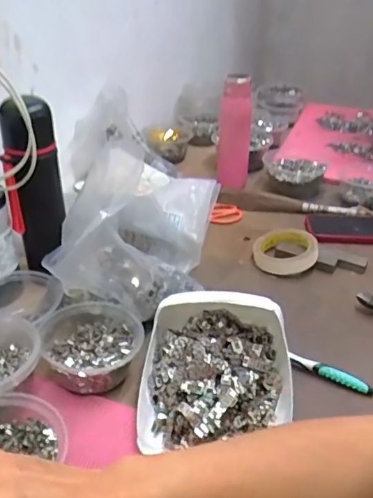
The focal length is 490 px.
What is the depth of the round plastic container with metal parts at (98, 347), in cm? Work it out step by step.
Edges: (40, 336), (144, 336)
Physical span: about 11.8 cm
Span in the image = 144 - 40 = 104 px
Depth = focal length * physical span / span in the image = 490 * 11.8 / 104 = 55.6 cm
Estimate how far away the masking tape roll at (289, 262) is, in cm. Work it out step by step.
Edges: (252, 252), (318, 252)
Physical span: about 10.5 cm
Span in the image = 318 - 252 = 66 px
Depth = focal length * physical span / span in the image = 490 * 10.5 / 66 = 78.0 cm
